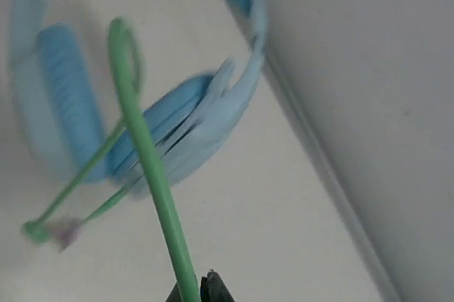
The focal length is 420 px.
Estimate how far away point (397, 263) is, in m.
0.72
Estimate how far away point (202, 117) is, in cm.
29.7
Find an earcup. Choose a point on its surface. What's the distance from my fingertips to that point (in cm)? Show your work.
Where the fingertips would meet: pixel (198, 280), depth ~ 14.9 cm
Earcup: pixel (63, 65), depth ~ 27.4 cm
Ahead = object depth - fingertip depth = 27.4 - 14.9 = 12.5 cm
Right of the fingertips ~ -9.1 cm
Down from the fingertips ~ -12.1 cm
Total distance = sqrt(ahead**2 + right**2 + down**2) = sqrt(12.5**2 + (-9.1)**2 + (-12.1)**2) = 19.6 cm
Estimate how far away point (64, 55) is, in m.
0.28
